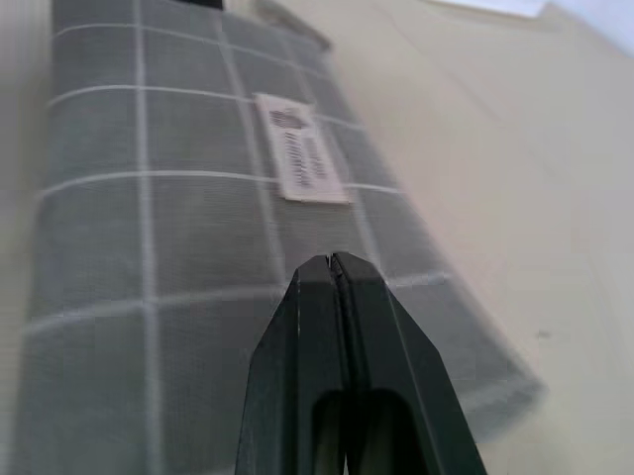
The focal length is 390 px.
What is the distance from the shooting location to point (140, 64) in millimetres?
154

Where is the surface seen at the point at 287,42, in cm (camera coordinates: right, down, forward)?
(-1.3, -10.9, 21.7)

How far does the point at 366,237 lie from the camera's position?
0.461 feet

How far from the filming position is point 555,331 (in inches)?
6.20

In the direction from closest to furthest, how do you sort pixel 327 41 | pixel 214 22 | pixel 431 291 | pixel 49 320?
pixel 49 320, pixel 431 291, pixel 214 22, pixel 327 41

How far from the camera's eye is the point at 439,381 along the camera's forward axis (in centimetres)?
6.1

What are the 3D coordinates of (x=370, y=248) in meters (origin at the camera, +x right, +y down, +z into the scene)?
(0.021, 0.004, 0.137)

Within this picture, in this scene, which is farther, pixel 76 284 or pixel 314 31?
pixel 314 31

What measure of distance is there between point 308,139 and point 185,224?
0.070m

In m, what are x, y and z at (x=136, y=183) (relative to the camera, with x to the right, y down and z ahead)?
(-0.054, -0.017, 0.122)

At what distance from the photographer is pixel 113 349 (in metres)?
0.094

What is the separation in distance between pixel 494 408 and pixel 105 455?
0.329 feet

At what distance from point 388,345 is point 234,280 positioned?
2.39 inches

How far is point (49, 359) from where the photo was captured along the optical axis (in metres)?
0.091

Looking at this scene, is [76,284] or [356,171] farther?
[356,171]

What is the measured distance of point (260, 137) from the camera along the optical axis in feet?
0.502

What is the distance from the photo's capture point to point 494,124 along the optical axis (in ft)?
0.897

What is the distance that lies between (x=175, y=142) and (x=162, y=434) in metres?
0.093

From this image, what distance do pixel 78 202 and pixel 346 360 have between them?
9.6 centimetres

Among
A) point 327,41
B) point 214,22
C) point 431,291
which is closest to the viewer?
point 431,291

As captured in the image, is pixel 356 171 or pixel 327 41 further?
pixel 327 41

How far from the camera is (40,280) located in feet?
0.338

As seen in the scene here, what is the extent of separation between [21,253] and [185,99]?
0.257 feet
